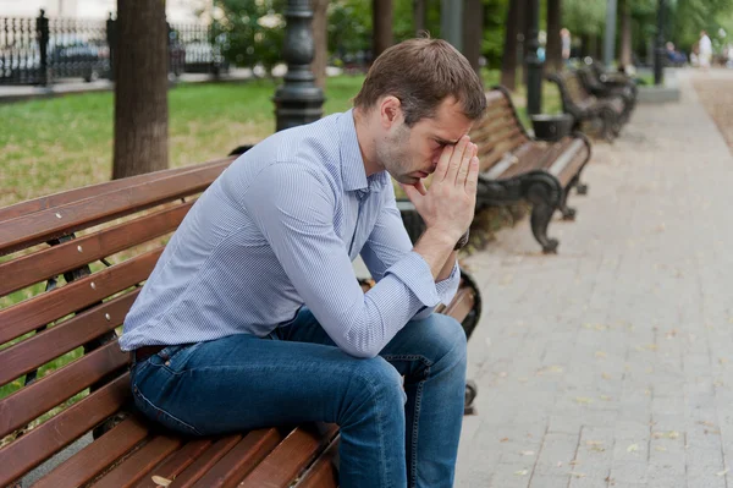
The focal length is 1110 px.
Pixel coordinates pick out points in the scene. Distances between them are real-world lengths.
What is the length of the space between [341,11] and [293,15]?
2379cm

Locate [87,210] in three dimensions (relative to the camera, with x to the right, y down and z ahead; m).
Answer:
(-0.75, -0.09, 2.98)

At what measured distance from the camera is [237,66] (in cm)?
2773

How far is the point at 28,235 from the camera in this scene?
2666mm

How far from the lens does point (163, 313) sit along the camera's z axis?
8.98ft

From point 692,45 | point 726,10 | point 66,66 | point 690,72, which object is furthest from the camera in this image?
point 692,45

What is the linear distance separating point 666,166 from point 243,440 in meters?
11.1

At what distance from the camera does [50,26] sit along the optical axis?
67.7 ft

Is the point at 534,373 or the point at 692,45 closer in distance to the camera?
the point at 534,373

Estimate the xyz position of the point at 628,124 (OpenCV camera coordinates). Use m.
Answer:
(4.59, -2.10, 19.44)

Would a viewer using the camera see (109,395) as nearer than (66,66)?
Yes

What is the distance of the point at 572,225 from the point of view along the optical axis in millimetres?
8766

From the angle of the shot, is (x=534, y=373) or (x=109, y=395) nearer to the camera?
(x=109, y=395)

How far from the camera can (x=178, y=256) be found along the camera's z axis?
2.78m

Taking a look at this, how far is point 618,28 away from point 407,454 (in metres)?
60.5

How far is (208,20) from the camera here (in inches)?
1123

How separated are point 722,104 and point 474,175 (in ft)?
85.1

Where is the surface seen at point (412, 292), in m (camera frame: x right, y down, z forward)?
(0.11, 0.12, 2.65)

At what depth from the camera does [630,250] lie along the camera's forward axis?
7875mm

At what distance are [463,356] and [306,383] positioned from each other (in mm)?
594

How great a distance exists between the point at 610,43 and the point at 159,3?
2759cm

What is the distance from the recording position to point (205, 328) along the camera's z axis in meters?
2.75

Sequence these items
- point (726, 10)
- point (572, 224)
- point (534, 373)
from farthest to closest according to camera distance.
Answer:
point (726, 10)
point (572, 224)
point (534, 373)
